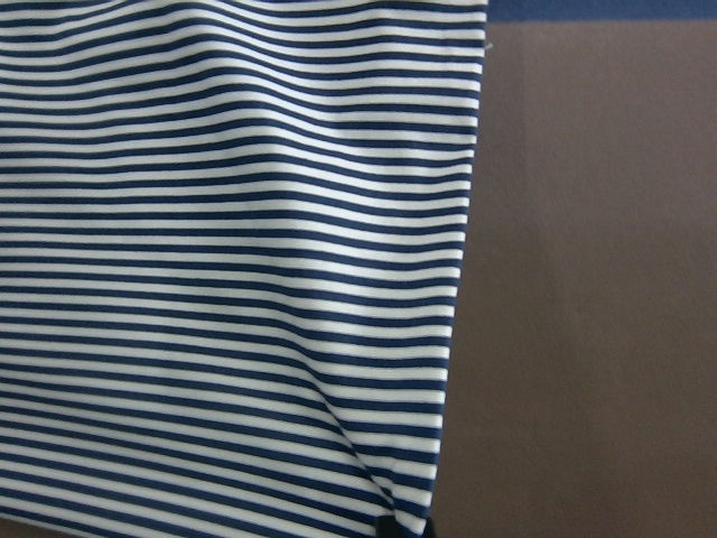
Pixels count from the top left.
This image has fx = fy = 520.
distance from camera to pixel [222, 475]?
About 0.169 m.
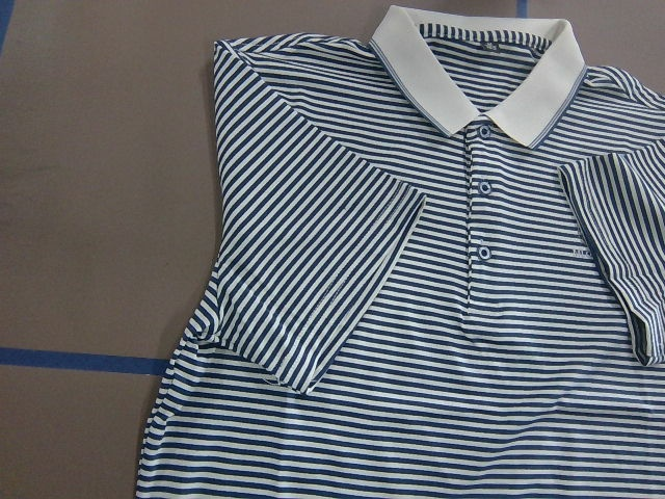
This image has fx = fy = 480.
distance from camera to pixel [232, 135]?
About 0.342 m.
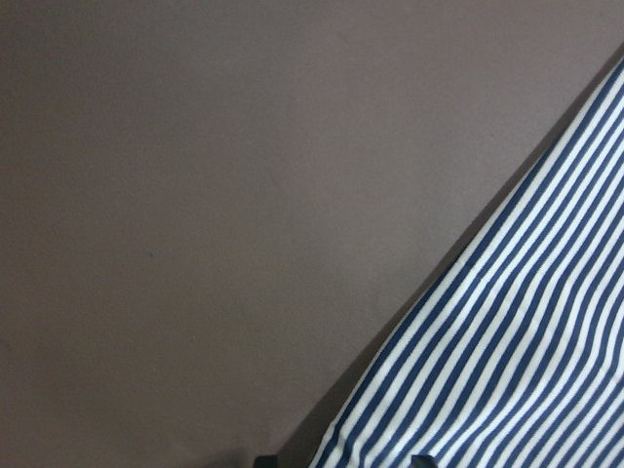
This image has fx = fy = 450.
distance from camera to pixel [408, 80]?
About 0.186 m.
